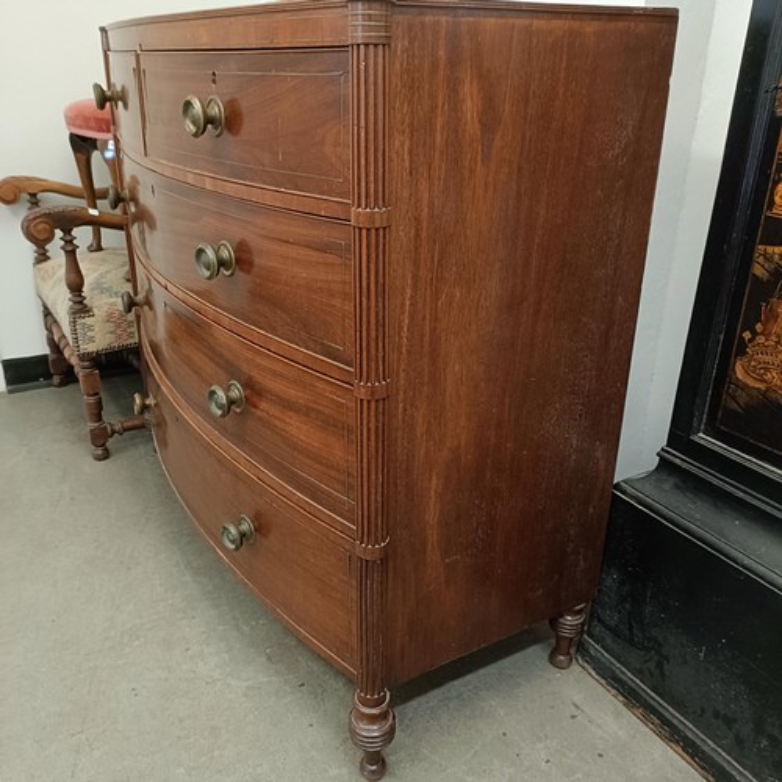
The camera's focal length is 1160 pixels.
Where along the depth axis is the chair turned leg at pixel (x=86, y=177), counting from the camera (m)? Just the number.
3.11

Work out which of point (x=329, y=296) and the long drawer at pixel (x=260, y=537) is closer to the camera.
point (x=329, y=296)

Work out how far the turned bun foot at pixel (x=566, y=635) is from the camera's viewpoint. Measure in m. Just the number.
2.33

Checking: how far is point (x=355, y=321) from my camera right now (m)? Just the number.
1.83

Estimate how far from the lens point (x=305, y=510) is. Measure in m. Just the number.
2.04

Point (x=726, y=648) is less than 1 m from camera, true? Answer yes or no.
no

